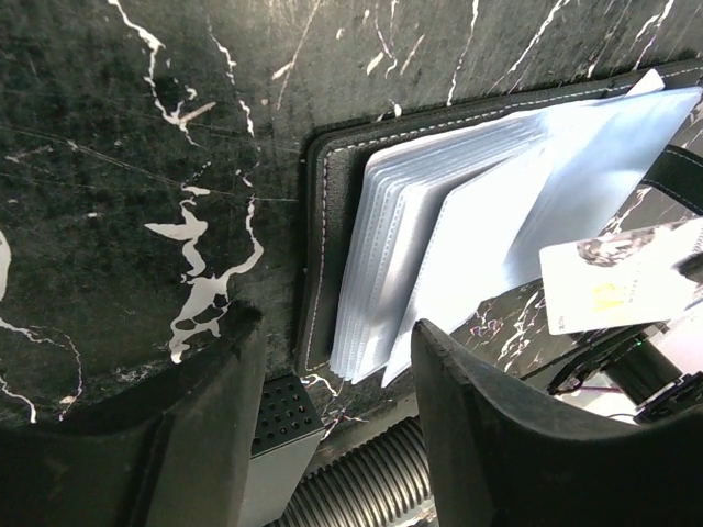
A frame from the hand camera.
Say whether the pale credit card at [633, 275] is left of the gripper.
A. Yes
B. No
B. No

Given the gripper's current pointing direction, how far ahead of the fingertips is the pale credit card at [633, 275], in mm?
26 millimeters.

